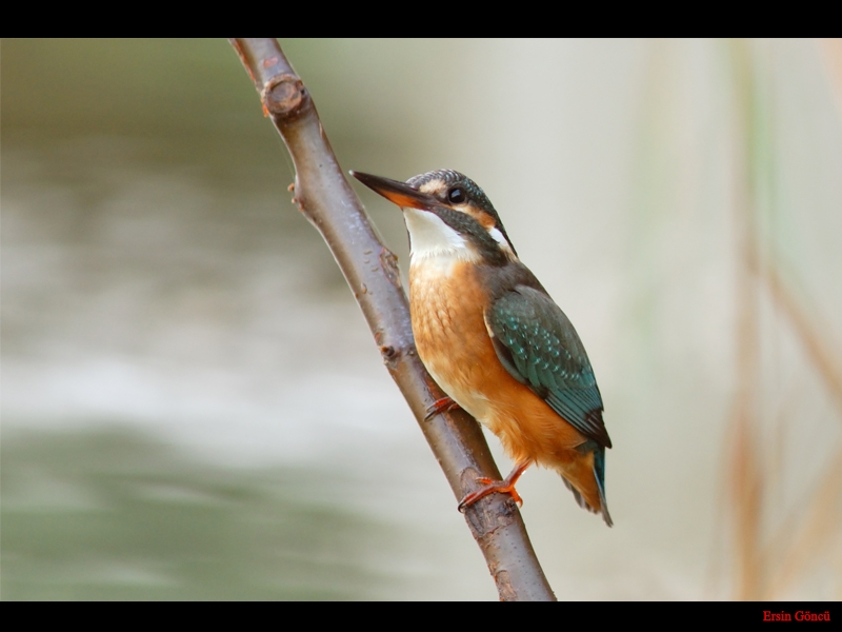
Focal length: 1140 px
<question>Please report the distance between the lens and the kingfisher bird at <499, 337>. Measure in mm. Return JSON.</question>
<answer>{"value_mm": 369}</answer>
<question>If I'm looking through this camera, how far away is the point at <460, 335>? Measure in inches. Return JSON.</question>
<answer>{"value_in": 14.4}</answer>
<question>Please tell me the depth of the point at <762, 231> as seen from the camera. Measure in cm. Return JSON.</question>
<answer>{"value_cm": 36.9}</answer>
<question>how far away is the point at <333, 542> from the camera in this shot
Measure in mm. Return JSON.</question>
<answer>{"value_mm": 487}</answer>
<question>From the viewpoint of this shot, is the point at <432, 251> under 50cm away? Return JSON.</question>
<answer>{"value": true}</answer>
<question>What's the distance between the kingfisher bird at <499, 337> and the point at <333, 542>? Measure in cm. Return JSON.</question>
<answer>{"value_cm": 16.1}</answer>
